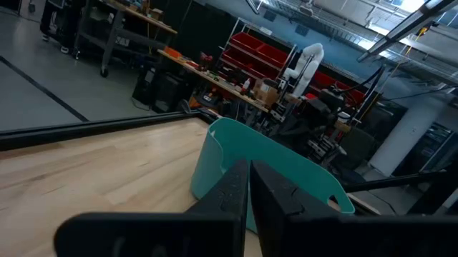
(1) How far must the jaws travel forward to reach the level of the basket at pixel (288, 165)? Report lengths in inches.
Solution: 14.3 inches
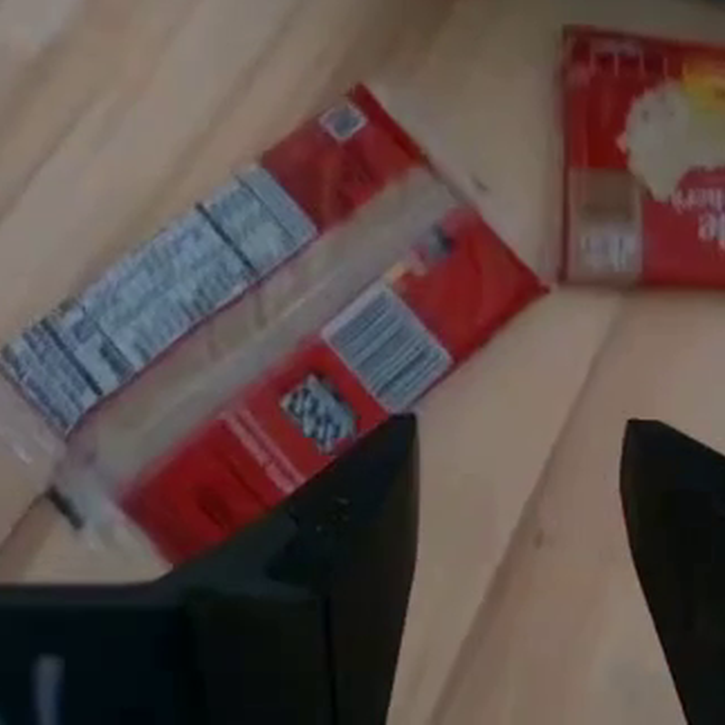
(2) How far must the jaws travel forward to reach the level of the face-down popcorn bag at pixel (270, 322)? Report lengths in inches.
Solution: 4.9 inches
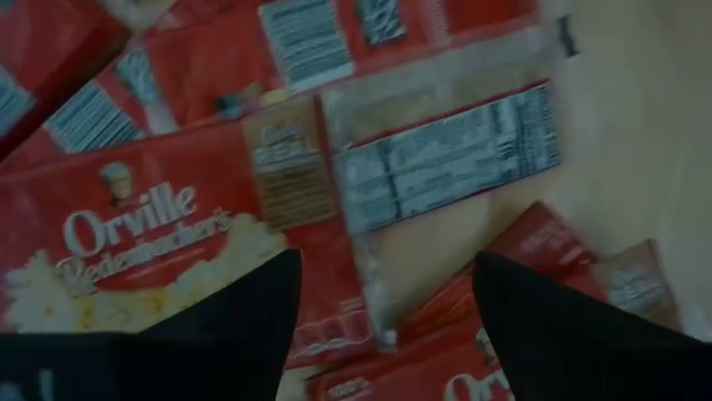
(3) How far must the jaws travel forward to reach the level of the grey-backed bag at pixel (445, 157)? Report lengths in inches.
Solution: 2.3 inches
